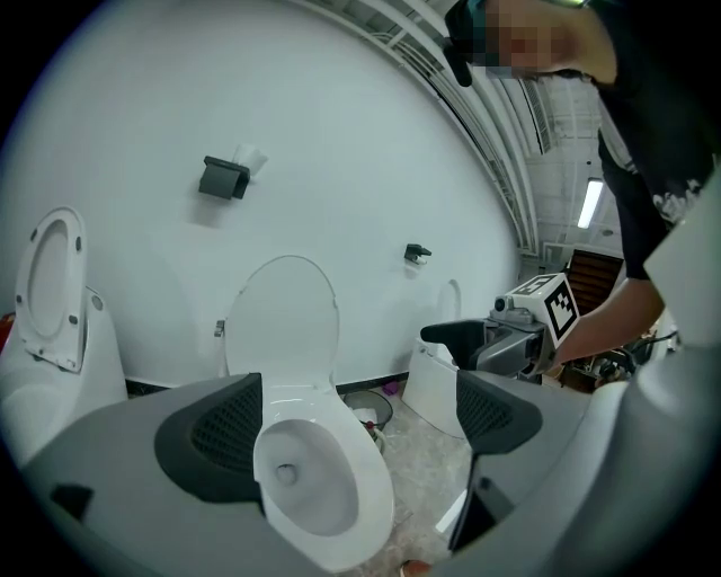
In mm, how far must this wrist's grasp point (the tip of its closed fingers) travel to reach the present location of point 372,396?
904

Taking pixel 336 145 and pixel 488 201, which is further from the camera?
pixel 488 201

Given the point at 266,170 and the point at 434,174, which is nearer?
the point at 266,170

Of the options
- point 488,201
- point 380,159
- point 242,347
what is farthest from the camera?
point 488,201

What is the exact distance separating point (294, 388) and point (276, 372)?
0.250ft

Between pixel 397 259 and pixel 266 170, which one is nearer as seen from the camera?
pixel 266 170

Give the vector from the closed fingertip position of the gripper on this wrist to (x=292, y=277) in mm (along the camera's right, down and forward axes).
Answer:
(-222, -86, 387)

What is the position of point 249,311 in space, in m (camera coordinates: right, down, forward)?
(-0.316, 0.065, 0.423)

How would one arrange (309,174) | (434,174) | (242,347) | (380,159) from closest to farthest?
(242,347) < (309,174) < (380,159) < (434,174)

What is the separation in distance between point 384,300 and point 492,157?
2.126 metres

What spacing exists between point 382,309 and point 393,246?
411mm

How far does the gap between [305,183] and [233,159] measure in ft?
1.054

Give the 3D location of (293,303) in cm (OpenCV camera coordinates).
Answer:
(-21.2, 4.7, 49.8)

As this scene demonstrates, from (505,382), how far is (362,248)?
907 mm

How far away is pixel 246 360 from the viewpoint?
1.339ft

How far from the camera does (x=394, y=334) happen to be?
47.83 inches

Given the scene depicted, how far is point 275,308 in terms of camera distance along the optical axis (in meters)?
0.468

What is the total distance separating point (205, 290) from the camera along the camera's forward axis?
55.1cm

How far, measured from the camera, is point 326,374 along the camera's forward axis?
53.6 centimetres

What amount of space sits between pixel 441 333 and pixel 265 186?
80.7cm

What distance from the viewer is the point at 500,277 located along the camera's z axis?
98.18 inches

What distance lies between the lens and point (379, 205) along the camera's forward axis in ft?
3.038

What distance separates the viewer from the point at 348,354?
1.021 metres

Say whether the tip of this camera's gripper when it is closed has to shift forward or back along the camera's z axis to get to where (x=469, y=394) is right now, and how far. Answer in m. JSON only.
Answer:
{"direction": "back", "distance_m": 0.042}

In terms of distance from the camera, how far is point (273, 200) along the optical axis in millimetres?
629

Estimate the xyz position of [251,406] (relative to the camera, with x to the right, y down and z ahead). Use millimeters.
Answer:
(-54, 57, 64)

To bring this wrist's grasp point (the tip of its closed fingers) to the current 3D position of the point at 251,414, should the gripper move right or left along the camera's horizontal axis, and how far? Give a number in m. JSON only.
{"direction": "left", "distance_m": 0.061}
